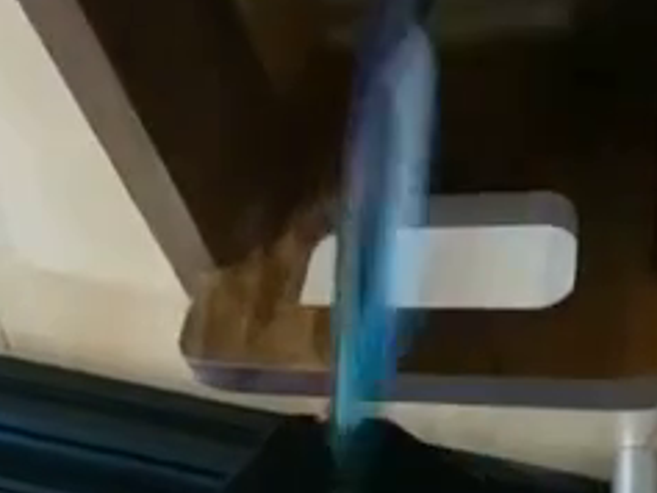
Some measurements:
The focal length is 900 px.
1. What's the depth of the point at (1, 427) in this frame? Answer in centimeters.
27.5 centimeters, roughly.
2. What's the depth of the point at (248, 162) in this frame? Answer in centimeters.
14.1 centimeters, roughly.
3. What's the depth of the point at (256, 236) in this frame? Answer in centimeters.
13.7 centimeters, roughly.
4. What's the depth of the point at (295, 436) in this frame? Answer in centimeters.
9.7 centimeters, roughly.
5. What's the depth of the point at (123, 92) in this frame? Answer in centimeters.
10.8 centimeters, roughly.
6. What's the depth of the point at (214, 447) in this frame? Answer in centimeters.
26.7 centimeters, roughly.
